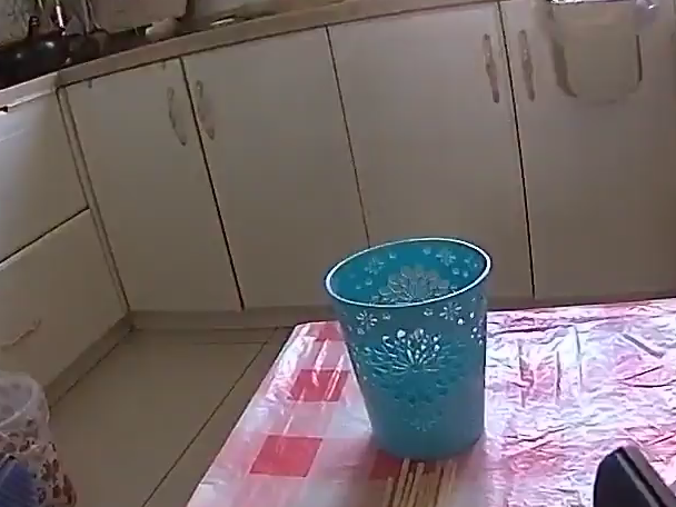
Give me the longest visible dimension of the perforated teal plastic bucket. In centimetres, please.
19.1 cm
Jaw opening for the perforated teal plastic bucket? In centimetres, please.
11.1 cm
